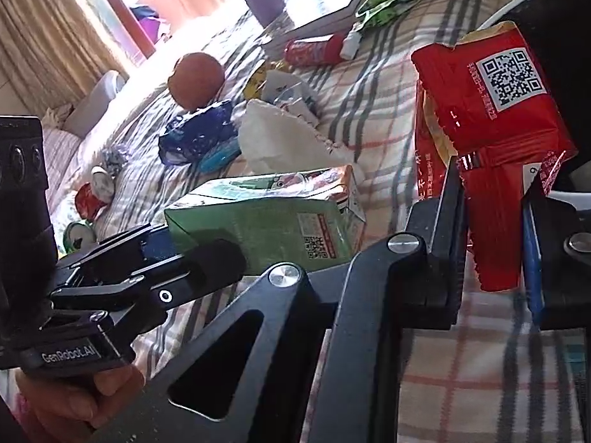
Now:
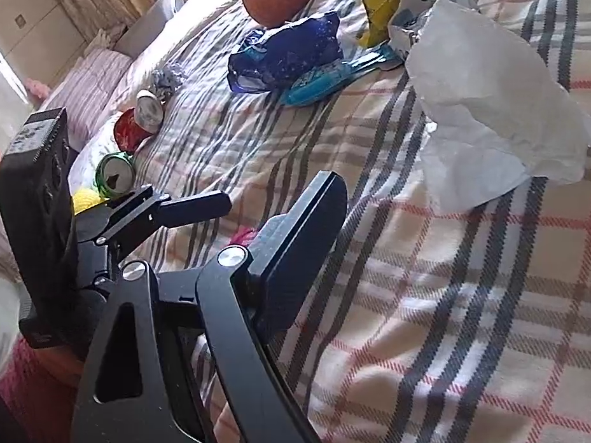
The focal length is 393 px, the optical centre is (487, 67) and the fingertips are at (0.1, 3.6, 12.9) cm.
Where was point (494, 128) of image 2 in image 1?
[281, 174]
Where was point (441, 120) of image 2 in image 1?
[255, 170]
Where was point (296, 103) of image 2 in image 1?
[206, 171]
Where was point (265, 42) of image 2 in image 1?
[182, 126]
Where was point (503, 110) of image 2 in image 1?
[287, 163]
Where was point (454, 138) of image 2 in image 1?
[258, 182]
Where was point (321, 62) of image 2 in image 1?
[221, 139]
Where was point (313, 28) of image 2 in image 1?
[213, 115]
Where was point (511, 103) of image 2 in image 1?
[293, 159]
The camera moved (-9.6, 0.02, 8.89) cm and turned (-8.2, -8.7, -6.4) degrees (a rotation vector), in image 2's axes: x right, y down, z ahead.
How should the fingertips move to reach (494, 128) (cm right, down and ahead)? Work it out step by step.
Match in image 1: (281, 174)
Lens distortion: too large to triangulate
Estimated depth: about 13.8 cm
Right of the camera = (x - centre x) * depth / focal length = (494 - 487) * 13.8 / 393 = 0.2 cm
Down from the camera = (y - centre y) * depth / focal length = (128 - 67) * 13.8 / 393 = 2.1 cm
Offset = (right, down, depth) - fingertips = (0.2, 2.1, 13.8) - (0.1, 3.6, 12.9) = (0.1, -1.5, 0.9) cm
Would closing now pinch that exact spot? maybe
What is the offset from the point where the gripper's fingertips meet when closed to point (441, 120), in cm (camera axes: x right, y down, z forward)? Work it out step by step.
Match in image 1: (255, 170)
Lens distortion: too large to triangulate
Estimated depth: about 14.0 cm
Right of the camera = (x - centre x) * depth / focal length = (441 - 487) * 14.0 / 393 = -1.6 cm
Down from the camera = (y - centre y) * depth / focal length = (120 - 67) * 14.0 / 393 = 1.9 cm
Offset = (right, down, depth) - fingertips = (-1.6, 1.9, 14.0) - (0.1, 3.6, 12.9) = (-1.7, -1.7, 1.1) cm
Would closing now pinch that exact spot? maybe
